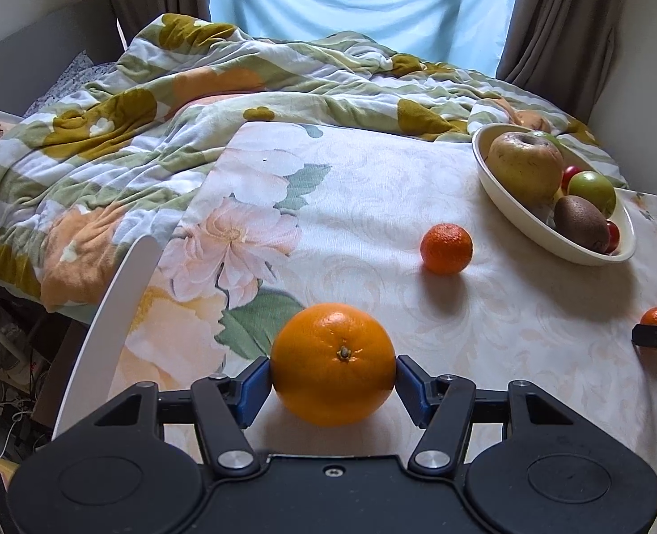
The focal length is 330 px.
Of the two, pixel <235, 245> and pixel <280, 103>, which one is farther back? pixel <280, 103>
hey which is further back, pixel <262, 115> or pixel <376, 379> pixel <262, 115>
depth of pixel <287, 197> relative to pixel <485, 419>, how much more 17.0 centimetres
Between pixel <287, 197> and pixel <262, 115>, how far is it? 46.3 centimetres
